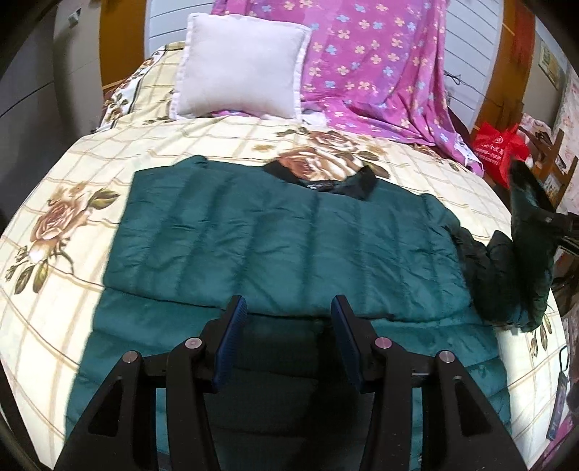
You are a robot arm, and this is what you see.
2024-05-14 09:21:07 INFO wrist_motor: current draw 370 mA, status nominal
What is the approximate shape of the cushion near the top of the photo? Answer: The cushion is roughly square.
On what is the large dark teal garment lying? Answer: The garment is lying on a bed covered with a floral-patterned sheet.
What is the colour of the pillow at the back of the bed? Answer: The pillow is white.
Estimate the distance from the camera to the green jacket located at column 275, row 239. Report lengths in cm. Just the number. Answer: 19.1
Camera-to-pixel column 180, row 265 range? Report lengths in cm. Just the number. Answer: 17.0
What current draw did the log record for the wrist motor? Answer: 370 mA
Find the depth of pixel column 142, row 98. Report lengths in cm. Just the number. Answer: 55.4
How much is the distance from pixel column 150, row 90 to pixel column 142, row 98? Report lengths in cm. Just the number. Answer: 4.1
